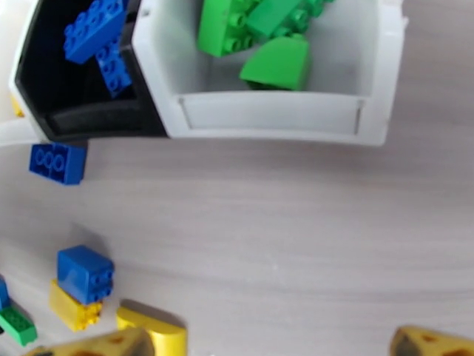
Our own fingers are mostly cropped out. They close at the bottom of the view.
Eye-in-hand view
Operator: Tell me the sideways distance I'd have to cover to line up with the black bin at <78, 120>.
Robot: Left 137 mm
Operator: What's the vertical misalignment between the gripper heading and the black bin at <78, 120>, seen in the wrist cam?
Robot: Up 50 mm
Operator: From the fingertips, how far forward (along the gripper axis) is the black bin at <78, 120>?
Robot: 120 mm
